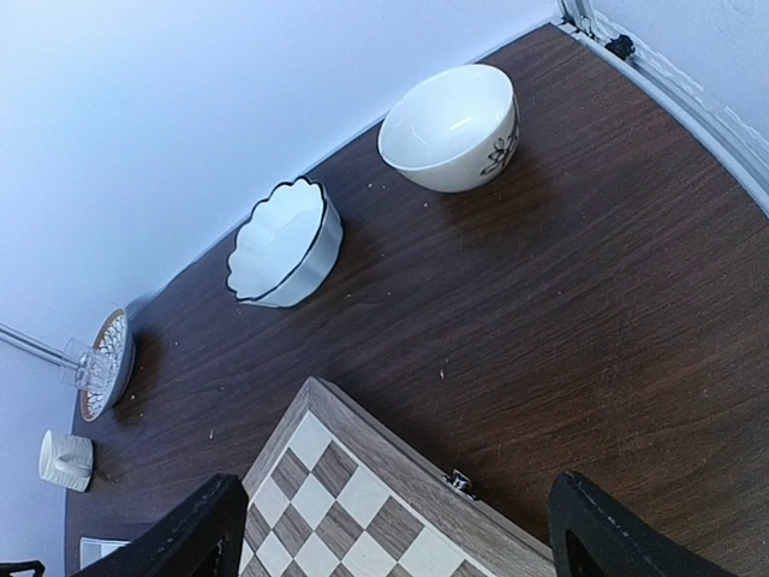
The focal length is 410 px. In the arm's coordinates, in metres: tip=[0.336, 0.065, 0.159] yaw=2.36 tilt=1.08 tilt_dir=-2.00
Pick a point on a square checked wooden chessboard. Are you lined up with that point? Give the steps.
Square checked wooden chessboard: at (325, 517)
Going straight down, the gripper lands at: (542, 499)
Error right in the picture ≈ -0.137 m
Error up in the picture ≈ -0.005 m
Picture right, in the arm's axes = (cos(yaw), sin(yaw)) = (cos(2.36), sin(2.36)) = (-0.710, 0.704)
Picture up, in the arm's axes = (-sin(yaw), cos(yaw)) = (-0.704, -0.710)
Move = error right × picture right + error up × picture up = -0.137 × (-0.710, 0.704) + (-0.005) × (-0.704, -0.710) = (0.101, -0.093) m
Goal = tip + move = (0.336, 0.065) + (0.101, -0.093) = (0.437, -0.028) m
Distance to move = √(0.101² + (-0.093)²) = 0.137 m
Lined up (within 0.02 m)? 0.137 ≥ 0.02, so no
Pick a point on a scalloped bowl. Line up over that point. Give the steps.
Scalloped bowl: at (290, 241)
Going straight down, the gripper lands at: (542, 499)
Error right in the picture ≈ -0.217 m
Error up in the picture ≈ 0.267 m
Picture right, in the arm's axes = (cos(yaw), sin(yaw)) = (cos(2.36), sin(2.36)) = (-0.710, 0.704)
Picture up, in the arm's axes = (-sin(yaw), cos(yaw)) = (-0.704, -0.710)
Move = error right × picture right + error up × picture up = -0.217 × (-0.710, 0.704) + 0.267 × (-0.704, -0.710) = (-0.034, -0.342) m
Goal = tip + move = (0.336, 0.065) + (-0.034, -0.342) = (0.302, -0.277) m
Distance to move = √((-0.034)² + (-0.342)²) = 0.344 m
Lined up already (within 0.02 m)? 0.344 ≥ 0.02, so no
